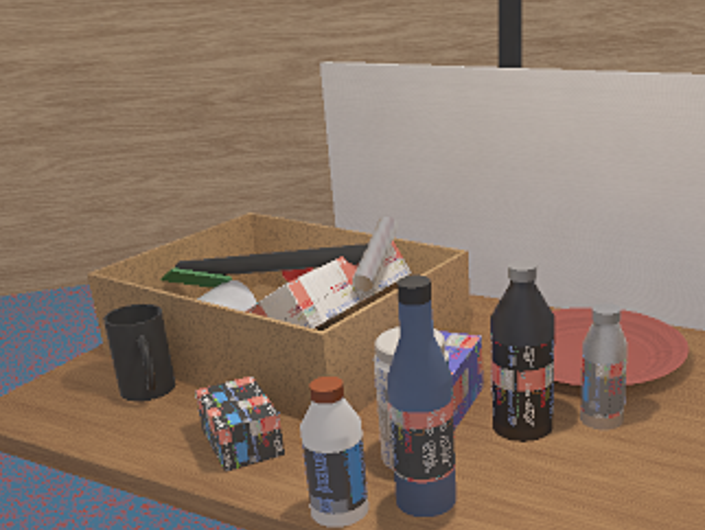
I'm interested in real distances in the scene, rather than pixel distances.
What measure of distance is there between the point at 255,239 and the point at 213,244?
8.4 centimetres

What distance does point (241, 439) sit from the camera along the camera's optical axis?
3.033 ft

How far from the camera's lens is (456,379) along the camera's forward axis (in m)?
0.95

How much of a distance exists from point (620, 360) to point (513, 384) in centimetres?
11.9

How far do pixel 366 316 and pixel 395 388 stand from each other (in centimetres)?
23.0

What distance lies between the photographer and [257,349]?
1.03 metres

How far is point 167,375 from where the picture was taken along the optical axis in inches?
43.61

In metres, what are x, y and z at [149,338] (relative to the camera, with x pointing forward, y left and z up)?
(1.078, 0.241, -0.089)

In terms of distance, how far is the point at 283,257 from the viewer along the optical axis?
3.800 ft

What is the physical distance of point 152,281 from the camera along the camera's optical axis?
126.9 centimetres

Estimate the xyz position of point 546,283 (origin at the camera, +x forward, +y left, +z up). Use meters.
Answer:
(1.541, -0.345, -0.033)

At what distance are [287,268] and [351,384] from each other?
22.0 cm

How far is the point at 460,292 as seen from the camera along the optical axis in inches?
45.96

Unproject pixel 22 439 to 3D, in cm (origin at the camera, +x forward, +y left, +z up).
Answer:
(103.7, 37.5, -20.1)

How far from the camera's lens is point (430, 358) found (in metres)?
0.78

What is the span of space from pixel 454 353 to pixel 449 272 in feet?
0.57

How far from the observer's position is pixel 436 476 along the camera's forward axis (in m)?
0.81
